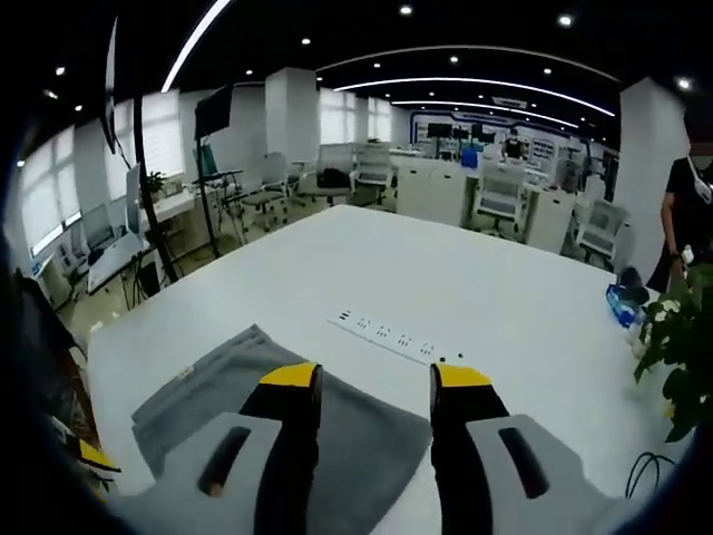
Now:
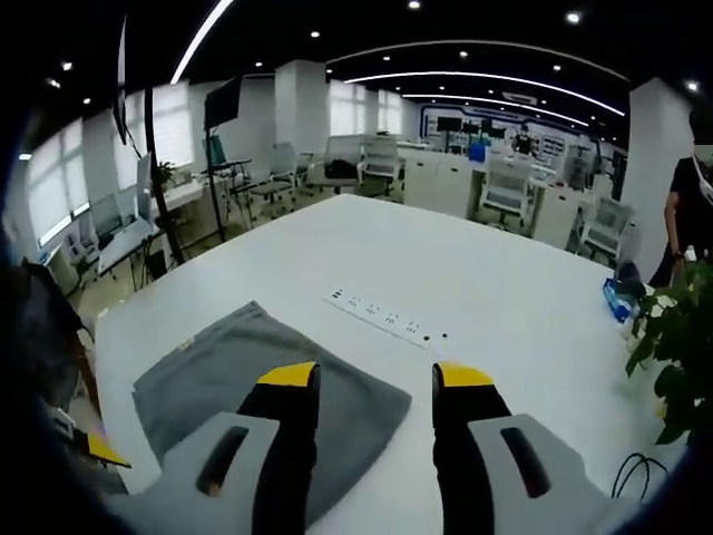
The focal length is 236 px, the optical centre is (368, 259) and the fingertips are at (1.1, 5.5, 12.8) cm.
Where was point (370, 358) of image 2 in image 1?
[385, 384]
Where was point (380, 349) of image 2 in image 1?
[395, 374]
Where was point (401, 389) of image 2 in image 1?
[422, 416]
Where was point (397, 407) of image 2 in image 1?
[419, 437]
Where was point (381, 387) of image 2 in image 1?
[400, 415]
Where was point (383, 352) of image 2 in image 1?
[399, 378]
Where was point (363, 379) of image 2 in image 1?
[381, 409]
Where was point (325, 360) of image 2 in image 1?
[338, 390]
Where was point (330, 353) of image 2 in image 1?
[342, 382]
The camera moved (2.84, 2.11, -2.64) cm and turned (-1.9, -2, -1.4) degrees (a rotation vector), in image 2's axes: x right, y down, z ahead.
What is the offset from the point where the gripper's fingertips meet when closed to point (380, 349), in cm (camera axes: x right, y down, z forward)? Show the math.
Same point in image 1: (395, 374)
Lens distortion: too large to triangulate
Depth ~ 35.7 cm
Right of the camera ~ 1.8 cm
Down from the camera ~ 14.4 cm
From the fingertips = (right, down, depth) - fingertips = (1.8, 14.4, 35.7) - (1.1, 5.5, 12.8) = (0.7, 8.9, 22.9) cm
If I closed now, would that point be between the fingertips? no
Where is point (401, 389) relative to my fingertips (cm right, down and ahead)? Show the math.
Same point in image 1: (422, 416)
Lens distortion: too large to triangulate
Depth ~ 27.8 cm
Right of the camera ~ 4.3 cm
Down from the camera ~ 17.3 cm
From the fingertips = (right, down, depth) - fingertips = (4.3, 17.3, 27.8) - (1.1, 5.5, 12.8) = (3.2, 11.8, 15.0) cm
If I closed now, would that point be between the fingertips? no
